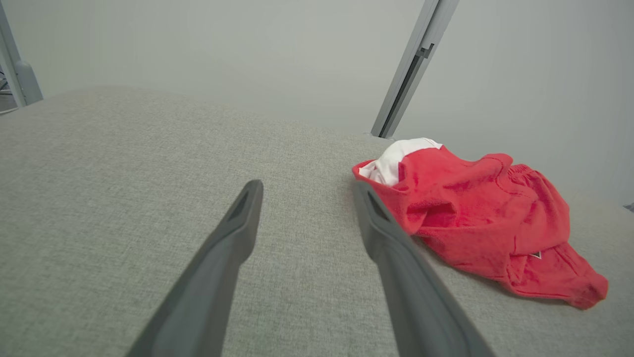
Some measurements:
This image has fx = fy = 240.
Along the camera's viewing axis, the point at x=112, y=305 is 12.8 centimeters out.
Along the camera's viewing axis, the point at x=81, y=24 is 54.4 centimeters out.
Along the camera's viewing axis, the point at x=564, y=281 is 19.4 centimeters out.
Along the camera's viewing axis, the point at x=153, y=158 is 23.1 centimeters out.
